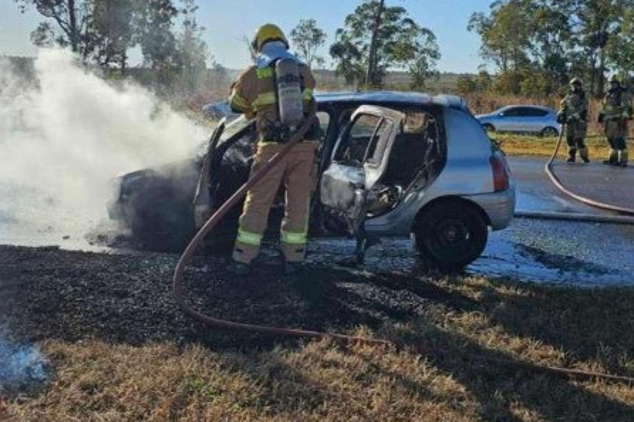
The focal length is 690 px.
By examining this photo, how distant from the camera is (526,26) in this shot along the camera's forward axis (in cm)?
4386

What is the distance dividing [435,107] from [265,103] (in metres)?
1.64

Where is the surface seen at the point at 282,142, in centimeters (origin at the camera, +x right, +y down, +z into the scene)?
(-25, -50, 503)

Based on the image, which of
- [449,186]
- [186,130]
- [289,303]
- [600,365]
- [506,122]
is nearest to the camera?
[600,365]

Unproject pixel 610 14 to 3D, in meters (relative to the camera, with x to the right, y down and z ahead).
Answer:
(17.38, -11.63, 40.96)

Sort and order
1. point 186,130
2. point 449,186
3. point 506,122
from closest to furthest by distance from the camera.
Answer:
point 449,186 → point 186,130 → point 506,122

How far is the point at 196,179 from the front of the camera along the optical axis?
614cm

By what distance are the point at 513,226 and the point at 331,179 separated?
3.06m

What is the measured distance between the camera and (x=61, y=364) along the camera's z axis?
341 centimetres

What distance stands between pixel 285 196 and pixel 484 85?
136ft

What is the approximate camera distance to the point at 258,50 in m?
5.20

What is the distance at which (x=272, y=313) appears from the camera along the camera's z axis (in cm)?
433

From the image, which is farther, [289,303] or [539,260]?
[539,260]

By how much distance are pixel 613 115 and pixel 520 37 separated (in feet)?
106

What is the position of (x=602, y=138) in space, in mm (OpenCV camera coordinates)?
(9269, -2372, 22727)

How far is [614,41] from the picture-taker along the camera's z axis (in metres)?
40.1

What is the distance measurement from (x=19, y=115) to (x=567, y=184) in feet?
33.4

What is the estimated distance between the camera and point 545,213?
28.2ft

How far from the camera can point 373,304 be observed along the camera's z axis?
459 centimetres

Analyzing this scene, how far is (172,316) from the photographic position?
4193 mm

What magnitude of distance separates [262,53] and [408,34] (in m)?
28.2

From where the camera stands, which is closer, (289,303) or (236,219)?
(289,303)

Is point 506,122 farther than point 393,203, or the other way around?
point 506,122
